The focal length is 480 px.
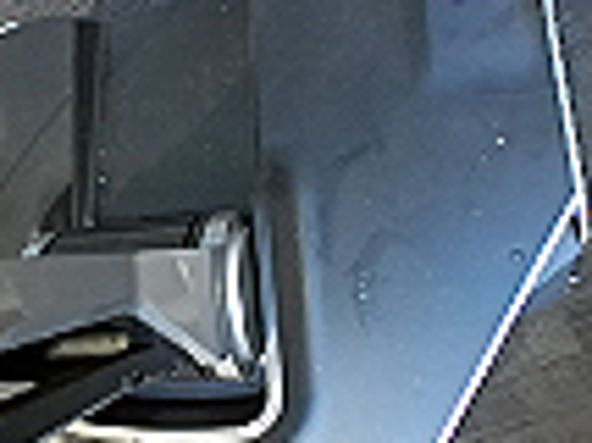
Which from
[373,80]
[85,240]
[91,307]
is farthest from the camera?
[373,80]

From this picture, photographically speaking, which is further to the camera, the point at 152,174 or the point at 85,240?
the point at 152,174

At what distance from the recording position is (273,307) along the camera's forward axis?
0.387m

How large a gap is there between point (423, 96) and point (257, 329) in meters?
0.227

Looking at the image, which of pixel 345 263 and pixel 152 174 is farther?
pixel 152 174

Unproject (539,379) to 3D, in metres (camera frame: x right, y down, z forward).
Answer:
(0.302, 0.199, 0.654)

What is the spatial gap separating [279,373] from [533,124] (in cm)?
27.0

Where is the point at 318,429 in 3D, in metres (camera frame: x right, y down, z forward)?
(0.017, 0.162, 0.379)

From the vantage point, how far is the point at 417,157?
404mm

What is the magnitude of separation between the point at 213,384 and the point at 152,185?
199 millimetres

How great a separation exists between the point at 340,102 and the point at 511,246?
0.173 m

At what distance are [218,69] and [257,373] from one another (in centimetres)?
29.7

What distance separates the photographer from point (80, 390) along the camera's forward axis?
199 mm

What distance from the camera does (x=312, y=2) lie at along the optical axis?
439 millimetres

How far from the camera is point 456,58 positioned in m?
0.411

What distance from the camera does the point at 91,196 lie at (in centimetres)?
46.9

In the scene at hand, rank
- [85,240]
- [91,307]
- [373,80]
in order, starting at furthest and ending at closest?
[373,80], [85,240], [91,307]

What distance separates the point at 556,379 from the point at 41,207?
646 millimetres

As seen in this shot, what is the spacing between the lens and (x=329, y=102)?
422mm

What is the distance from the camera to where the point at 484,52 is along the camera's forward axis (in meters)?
0.408

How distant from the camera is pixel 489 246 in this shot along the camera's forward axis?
0.386 meters

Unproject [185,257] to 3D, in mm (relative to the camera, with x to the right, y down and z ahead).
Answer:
(-66, 21, 280)

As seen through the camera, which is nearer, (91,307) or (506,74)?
(91,307)
